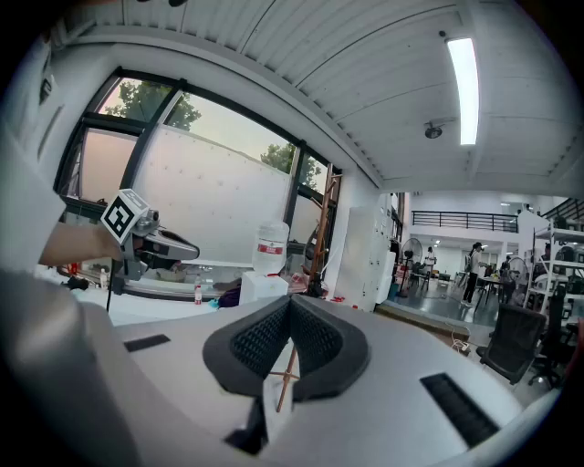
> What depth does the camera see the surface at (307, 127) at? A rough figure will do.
1.5 m
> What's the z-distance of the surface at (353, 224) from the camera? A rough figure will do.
2.0 m
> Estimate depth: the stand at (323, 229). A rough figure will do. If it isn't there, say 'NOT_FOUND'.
0.8 m
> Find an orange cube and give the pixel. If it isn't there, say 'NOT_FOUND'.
NOT_FOUND
